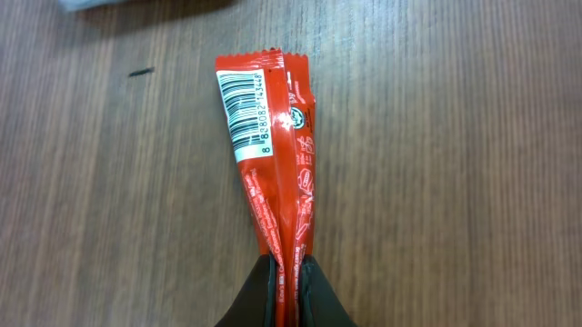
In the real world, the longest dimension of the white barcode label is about 3.0 centimeters.
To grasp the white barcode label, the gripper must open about 1.3 centimeters.
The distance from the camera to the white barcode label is 9.7 centimeters.
